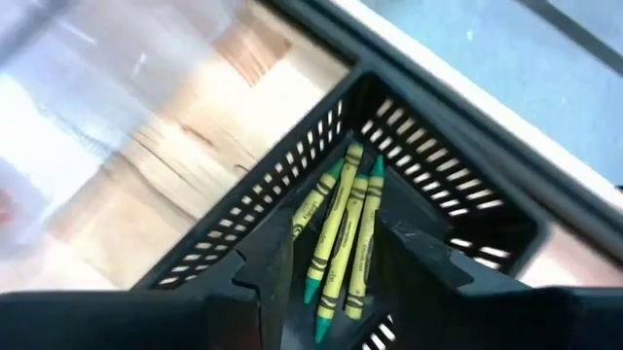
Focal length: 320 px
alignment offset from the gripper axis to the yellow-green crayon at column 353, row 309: right by 0.5 inches and down by 2.8 inches
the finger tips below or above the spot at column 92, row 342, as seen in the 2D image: above
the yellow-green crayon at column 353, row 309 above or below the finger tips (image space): below
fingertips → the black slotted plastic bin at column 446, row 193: 3.5 inches
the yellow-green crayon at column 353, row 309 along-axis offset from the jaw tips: 1.4 inches
